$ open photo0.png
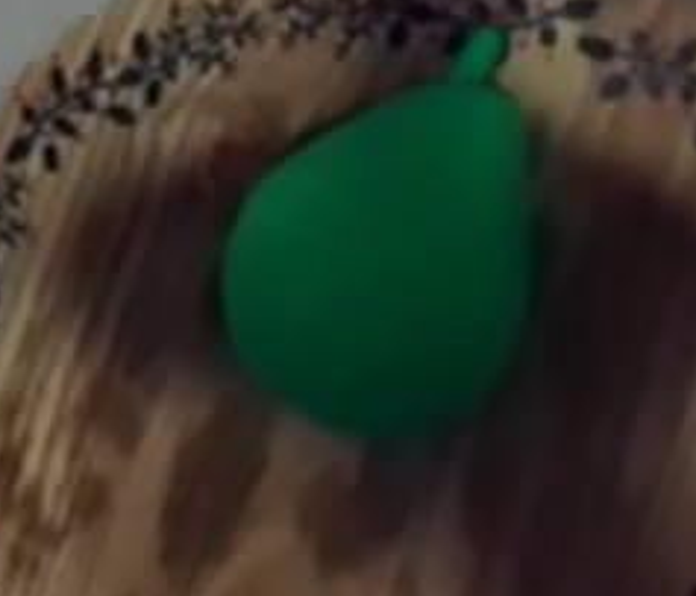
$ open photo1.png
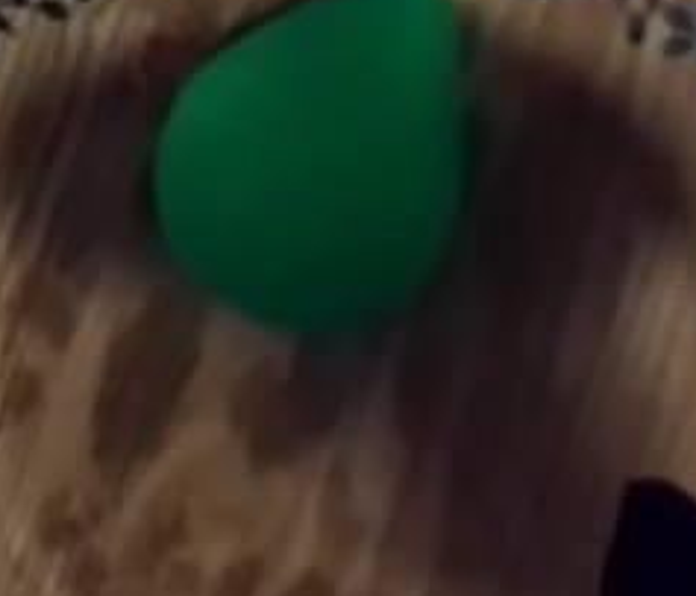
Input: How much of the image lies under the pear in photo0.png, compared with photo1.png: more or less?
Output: Less.
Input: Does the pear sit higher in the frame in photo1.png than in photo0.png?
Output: Yes.
